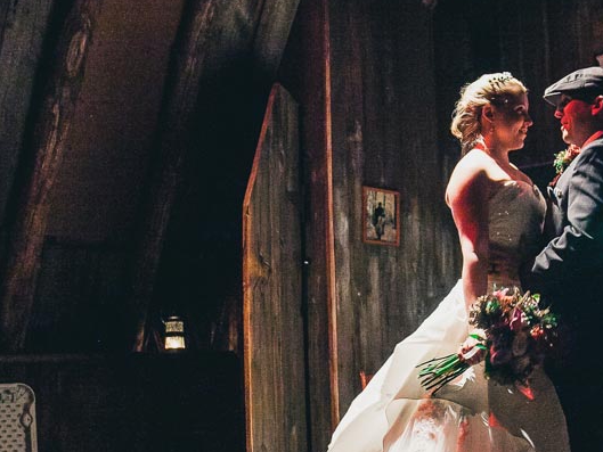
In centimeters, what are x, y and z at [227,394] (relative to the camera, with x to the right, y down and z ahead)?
(-49, 115, 563)

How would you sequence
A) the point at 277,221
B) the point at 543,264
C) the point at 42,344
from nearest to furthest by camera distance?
the point at 543,264
the point at 277,221
the point at 42,344

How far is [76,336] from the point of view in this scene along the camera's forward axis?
561 centimetres

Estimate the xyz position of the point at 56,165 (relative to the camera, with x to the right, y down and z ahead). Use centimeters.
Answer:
(-133, -33, 476)

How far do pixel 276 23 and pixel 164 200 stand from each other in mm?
1275

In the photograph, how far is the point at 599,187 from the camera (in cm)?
231

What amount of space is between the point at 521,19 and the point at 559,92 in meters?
2.45

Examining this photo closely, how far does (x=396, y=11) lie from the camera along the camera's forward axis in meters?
4.74

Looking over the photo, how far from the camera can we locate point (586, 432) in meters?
2.37

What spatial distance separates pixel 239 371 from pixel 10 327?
1.47m

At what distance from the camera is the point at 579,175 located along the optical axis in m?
2.38

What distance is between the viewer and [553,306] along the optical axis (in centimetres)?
239

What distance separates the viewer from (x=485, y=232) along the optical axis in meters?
2.51

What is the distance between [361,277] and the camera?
433cm

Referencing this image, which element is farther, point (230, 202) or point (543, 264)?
point (230, 202)

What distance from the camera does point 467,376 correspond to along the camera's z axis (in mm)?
2428

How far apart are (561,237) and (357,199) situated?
2.08 metres

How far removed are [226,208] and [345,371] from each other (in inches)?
72.0

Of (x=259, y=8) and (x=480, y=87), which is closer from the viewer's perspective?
(x=480, y=87)

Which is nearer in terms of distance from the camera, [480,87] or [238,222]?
[480,87]

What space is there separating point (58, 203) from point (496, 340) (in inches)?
138

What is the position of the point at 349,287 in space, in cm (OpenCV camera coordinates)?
(26, 32, 427)

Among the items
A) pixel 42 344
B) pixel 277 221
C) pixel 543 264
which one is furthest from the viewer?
pixel 42 344
